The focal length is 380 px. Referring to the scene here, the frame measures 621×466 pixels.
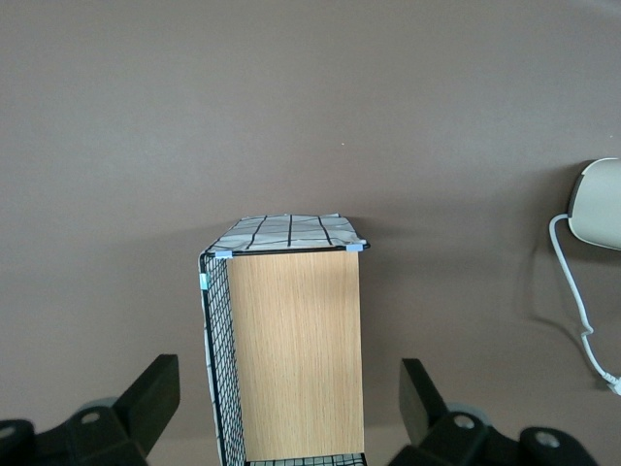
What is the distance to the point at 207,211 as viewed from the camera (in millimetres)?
559

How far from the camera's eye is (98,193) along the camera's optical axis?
54.9 cm

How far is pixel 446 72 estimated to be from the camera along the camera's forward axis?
1.766 ft

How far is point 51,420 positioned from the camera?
0.609 metres

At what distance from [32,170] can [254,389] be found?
45.3 centimetres

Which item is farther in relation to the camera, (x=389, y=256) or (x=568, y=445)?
(x=389, y=256)

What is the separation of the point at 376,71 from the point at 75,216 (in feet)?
1.606

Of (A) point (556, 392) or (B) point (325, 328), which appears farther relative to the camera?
(A) point (556, 392)

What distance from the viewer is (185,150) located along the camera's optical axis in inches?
21.38

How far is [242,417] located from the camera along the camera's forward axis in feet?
1.415

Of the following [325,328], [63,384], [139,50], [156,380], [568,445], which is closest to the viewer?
[568,445]

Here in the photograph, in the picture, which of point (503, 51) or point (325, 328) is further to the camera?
point (503, 51)

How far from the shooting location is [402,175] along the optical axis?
560 mm

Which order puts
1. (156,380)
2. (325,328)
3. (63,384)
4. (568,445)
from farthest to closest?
(63,384)
(325,328)
(156,380)
(568,445)

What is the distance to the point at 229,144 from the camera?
1.784ft

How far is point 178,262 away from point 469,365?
49.0 centimetres

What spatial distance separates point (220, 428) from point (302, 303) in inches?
5.70

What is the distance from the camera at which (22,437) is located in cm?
9.2

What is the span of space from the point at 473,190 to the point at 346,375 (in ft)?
1.110

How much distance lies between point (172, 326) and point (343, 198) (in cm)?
33.0

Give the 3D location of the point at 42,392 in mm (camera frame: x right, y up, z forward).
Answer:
(-429, -245, 593)

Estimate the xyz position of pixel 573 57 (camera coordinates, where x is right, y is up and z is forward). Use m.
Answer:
(0.377, 0.261, 0.542)

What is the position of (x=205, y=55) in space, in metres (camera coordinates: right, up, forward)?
(-0.151, 0.255, 0.524)
